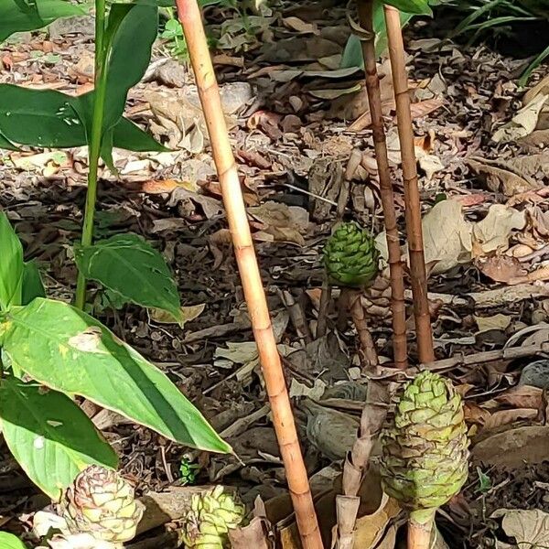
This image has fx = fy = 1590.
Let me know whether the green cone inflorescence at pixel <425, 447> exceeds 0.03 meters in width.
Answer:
Yes
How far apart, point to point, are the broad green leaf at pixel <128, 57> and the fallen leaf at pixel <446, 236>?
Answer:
0.58 meters
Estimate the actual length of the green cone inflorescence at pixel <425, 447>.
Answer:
0.12 meters
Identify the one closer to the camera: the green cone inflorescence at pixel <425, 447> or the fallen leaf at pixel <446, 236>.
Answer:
The green cone inflorescence
